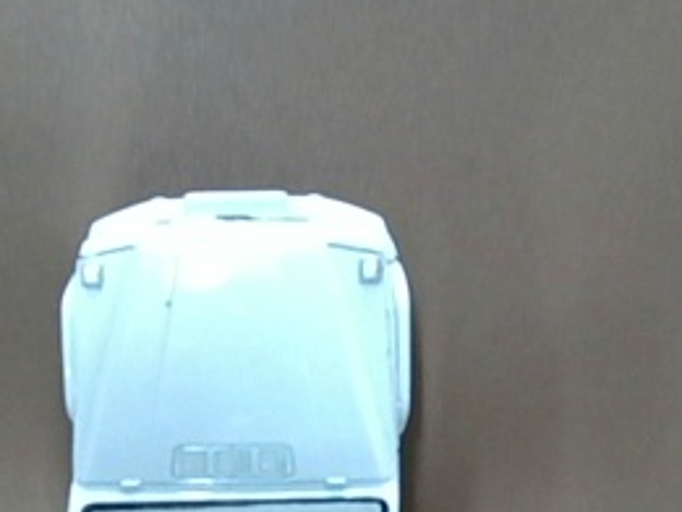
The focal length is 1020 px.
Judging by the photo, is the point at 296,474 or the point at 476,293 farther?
the point at 476,293

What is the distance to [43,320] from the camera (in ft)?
0.548

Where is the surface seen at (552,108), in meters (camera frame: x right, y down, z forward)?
(0.034, -0.024, 0.169)

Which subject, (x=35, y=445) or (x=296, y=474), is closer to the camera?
(x=296, y=474)

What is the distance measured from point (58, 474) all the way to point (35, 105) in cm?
6.2

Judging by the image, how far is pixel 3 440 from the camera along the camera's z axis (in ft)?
0.551

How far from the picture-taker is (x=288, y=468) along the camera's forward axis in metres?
0.139

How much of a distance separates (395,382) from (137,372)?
0.038m

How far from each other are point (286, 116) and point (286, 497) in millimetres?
63

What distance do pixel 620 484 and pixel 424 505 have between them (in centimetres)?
3.4

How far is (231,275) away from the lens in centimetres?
14.3

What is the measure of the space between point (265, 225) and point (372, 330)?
0.021 metres

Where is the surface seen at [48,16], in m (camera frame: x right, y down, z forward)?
(-0.047, -0.038, 0.164)

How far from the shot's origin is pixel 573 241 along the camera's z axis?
0.170 metres

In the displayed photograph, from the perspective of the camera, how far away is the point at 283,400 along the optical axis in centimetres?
14.1

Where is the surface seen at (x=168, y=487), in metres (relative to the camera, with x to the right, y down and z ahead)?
(-0.024, 0.032, 0.138)

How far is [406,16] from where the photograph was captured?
0.547 feet

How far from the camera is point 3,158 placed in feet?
0.543

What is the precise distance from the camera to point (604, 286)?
17.0cm

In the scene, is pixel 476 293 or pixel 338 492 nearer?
pixel 338 492

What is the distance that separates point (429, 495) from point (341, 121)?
0.065 m
